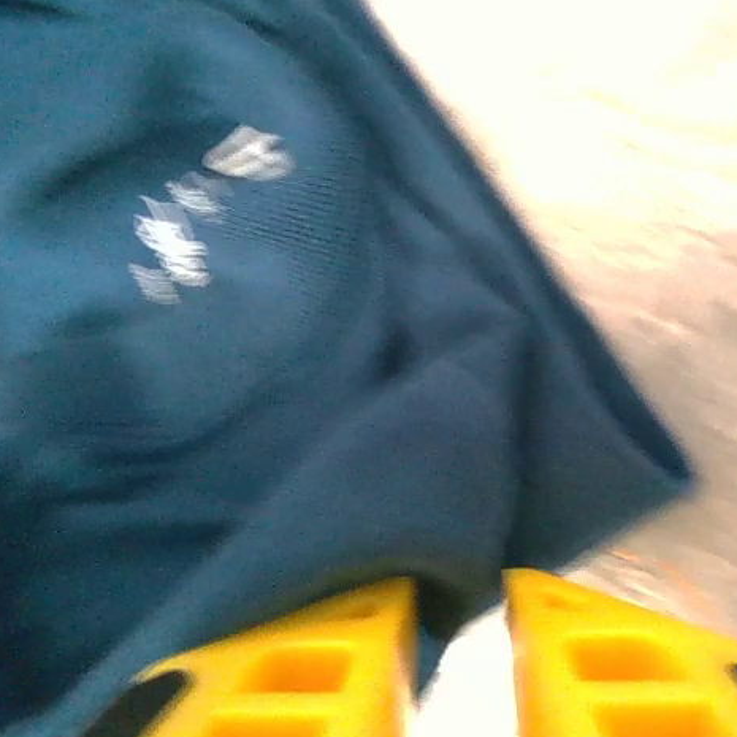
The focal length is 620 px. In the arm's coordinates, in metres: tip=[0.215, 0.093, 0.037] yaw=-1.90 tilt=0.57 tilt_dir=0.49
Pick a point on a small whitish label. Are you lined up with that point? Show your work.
Small whitish label: pixel (181, 225)
Spot straight below the gripper: (459, 602)
Error right in the picture ≈ -0.056 m
Error up in the picture ≈ 0.061 m
Picture right, in the arm's axes = (cos(yaw), sin(yaw)) = (cos(-1.90), sin(-1.90)) = (-0.323, -0.946)
Picture up, in the arm's axes = (-sin(yaw), cos(yaw)) = (0.946, -0.323)
Move = error right × picture right + error up × picture up = -0.056 × (-0.323, -0.946) + 0.061 × (0.946, -0.323) = (0.076, 0.033) m
Goal = tip + move = (0.215, 0.093) + (0.076, 0.033) = (0.291, 0.126) m
Distance to move = √(0.076² + 0.033²) = 0.083 m
Lined up (within 0.02 m)? 0.083 ≥ 0.02, so no
